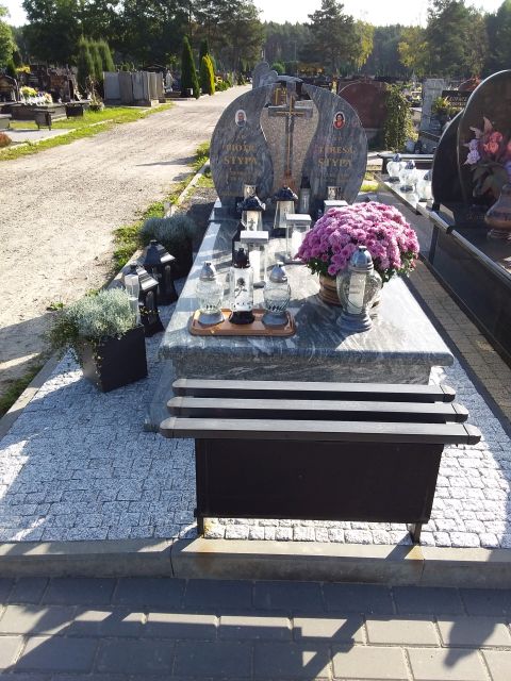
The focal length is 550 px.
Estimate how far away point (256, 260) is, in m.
2.554
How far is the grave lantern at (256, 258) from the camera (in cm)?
261.9
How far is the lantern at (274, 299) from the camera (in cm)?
217.4
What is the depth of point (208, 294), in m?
2.245
